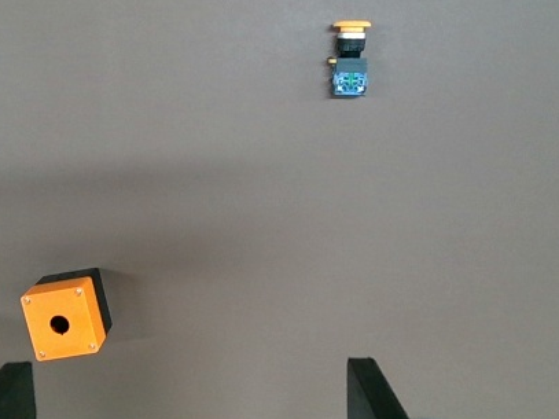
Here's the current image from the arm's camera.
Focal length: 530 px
> Still short of the orange box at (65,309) after the jaws advance 250 mm straight ahead?
A) No B) Yes
B
> In this wrist-cam shot, is the orange box on the left or the right side of the fingers?
A) left B) right
A
